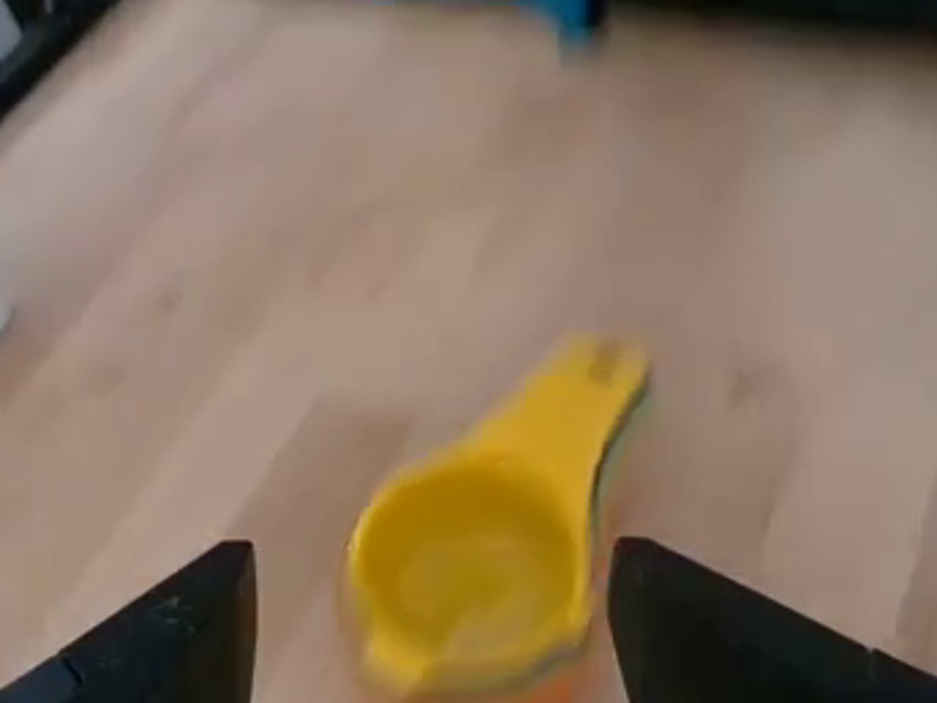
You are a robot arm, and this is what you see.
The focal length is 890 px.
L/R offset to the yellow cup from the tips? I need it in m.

0.027 metres to the right.

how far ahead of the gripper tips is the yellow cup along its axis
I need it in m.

0.168 metres.

